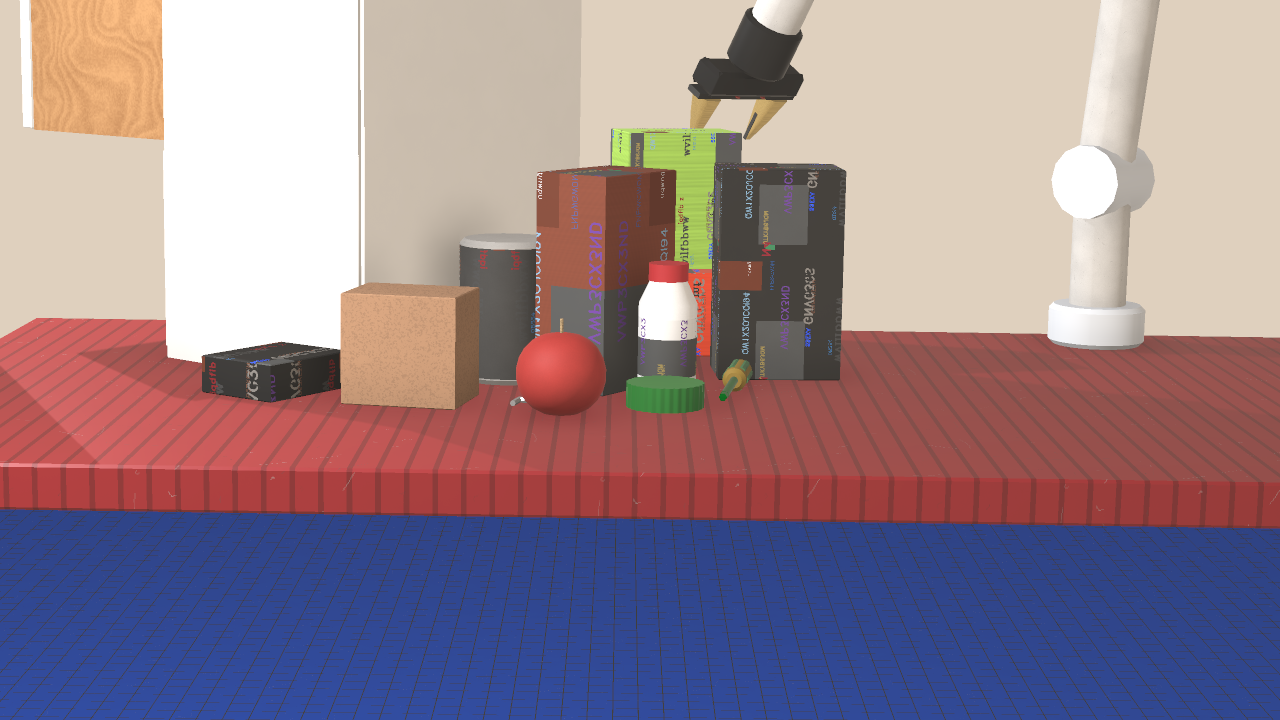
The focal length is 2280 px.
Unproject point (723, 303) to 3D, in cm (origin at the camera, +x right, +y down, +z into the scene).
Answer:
(6.5, -4.4, 177.5)

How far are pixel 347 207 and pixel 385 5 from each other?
0.501 ft

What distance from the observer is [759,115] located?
224.7 cm

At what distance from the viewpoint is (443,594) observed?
4293mm

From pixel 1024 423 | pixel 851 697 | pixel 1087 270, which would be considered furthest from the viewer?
pixel 851 697

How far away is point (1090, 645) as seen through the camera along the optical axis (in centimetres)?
403.0

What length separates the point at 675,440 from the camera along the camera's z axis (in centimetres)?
154.3

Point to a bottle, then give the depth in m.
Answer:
(667, 322), 1.691 m

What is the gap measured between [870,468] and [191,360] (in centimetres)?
63.1

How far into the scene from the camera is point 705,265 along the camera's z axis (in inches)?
77.01

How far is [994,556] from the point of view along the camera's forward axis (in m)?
4.655

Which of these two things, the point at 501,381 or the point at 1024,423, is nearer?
the point at 1024,423

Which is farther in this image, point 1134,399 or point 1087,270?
point 1087,270

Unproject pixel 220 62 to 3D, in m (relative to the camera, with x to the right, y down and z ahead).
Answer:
(-0.326, -0.231, 1.769)

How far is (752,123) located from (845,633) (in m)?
1.980

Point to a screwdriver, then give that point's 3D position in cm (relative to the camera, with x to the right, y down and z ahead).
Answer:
(735, 377), at (7.2, 1.3, 172.3)

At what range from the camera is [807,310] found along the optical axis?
1.780m

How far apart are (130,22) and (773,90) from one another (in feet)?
2.158

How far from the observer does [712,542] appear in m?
4.731
